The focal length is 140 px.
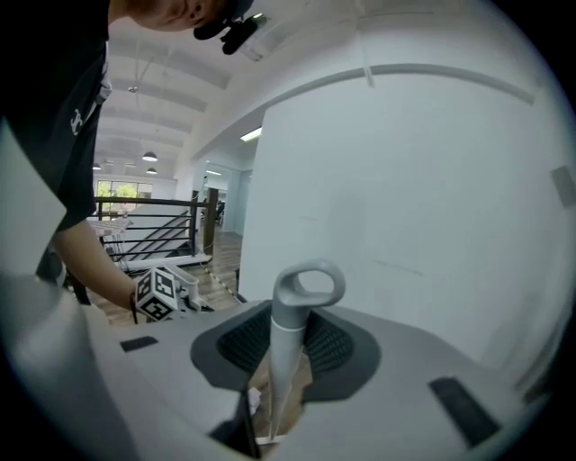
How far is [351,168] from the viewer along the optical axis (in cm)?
68.1

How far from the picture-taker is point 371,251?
0.628 metres

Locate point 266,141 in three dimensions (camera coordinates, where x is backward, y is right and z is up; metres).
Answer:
(-1.115, -0.204, 0.820)

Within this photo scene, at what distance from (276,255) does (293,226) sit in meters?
0.277

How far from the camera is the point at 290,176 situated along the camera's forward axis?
952 mm

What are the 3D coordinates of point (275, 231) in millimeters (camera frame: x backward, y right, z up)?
(-1046, -101, -9)

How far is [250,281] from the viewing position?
1275 millimetres

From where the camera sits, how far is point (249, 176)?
4.304 metres

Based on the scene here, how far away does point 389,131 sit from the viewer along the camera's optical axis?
53.1 cm

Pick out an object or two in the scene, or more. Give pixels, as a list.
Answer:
- pale scrap [256,398]
- broom [293,334]

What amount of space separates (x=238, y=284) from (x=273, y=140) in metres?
1.502

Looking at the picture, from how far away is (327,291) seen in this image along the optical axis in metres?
0.776

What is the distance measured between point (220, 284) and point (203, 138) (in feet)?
9.340

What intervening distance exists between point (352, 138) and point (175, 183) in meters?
6.974

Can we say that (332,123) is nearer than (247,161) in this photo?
Yes

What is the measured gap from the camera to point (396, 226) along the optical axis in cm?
55.2

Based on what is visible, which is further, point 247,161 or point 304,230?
point 247,161
